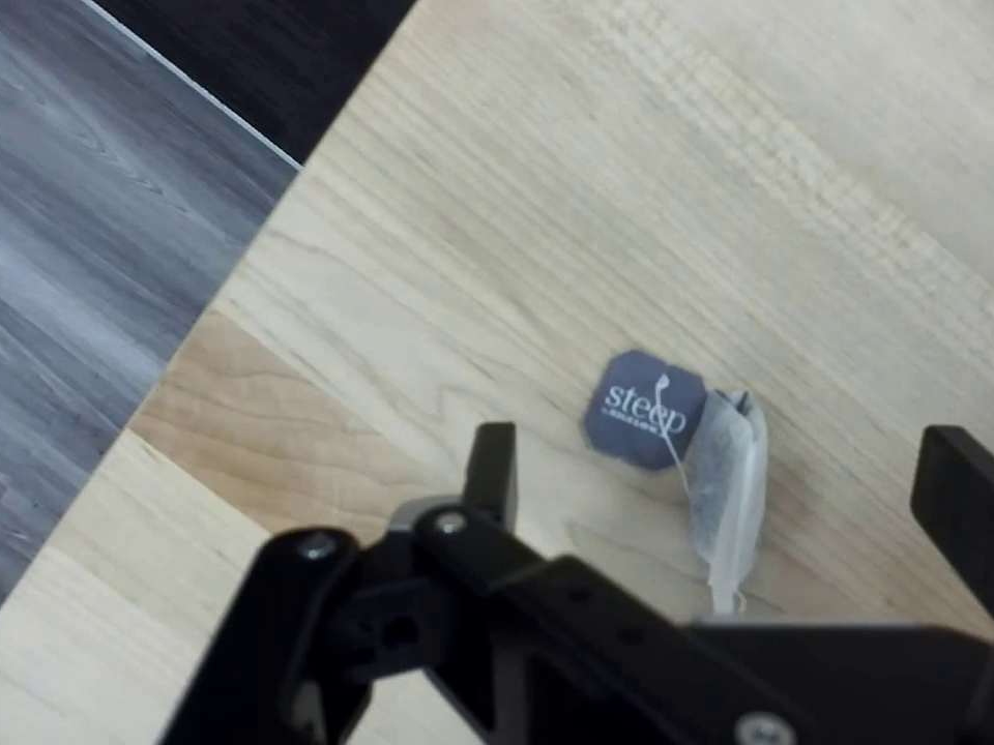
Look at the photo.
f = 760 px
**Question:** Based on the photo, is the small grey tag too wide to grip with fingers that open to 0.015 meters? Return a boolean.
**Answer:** true

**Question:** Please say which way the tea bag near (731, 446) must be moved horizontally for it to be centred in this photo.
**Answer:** left

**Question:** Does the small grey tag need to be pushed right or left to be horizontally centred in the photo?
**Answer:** left

